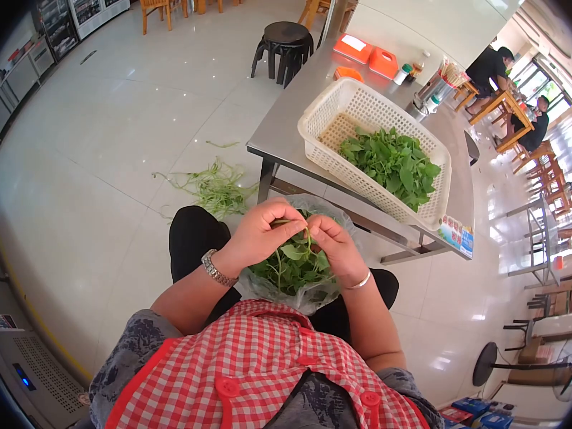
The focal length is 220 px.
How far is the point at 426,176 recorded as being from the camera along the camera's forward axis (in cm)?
49.9

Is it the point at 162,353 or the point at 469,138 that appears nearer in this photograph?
the point at 162,353

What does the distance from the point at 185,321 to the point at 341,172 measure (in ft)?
1.395

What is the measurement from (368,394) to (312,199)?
0.469 metres

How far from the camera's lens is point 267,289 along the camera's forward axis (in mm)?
535

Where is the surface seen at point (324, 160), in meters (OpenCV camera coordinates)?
(0.084, -0.119, 0.470)

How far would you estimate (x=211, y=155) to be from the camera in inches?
41.89

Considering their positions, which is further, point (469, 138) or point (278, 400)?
point (469, 138)

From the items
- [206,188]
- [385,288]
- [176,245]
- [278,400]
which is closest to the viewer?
[278,400]

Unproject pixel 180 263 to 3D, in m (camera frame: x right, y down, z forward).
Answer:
(-0.257, 0.118, 0.484)

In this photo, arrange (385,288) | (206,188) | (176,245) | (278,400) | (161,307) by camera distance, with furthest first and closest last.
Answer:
(206,188) > (385,288) > (176,245) > (161,307) > (278,400)

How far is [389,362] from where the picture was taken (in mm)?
286

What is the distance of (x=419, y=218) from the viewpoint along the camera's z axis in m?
0.401

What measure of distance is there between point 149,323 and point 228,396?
15.0 centimetres

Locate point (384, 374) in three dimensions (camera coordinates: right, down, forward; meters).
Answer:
(0.143, 0.235, 0.235)

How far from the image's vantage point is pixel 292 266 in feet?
1.893

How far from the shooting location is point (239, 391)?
0.497 ft

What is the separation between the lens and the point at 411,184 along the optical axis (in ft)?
1.516

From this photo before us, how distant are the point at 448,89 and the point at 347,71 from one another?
443 mm

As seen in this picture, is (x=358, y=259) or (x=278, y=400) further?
(x=358, y=259)

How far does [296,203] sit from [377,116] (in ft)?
1.162

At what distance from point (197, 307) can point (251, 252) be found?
12.6cm

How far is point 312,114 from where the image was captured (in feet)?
1.434
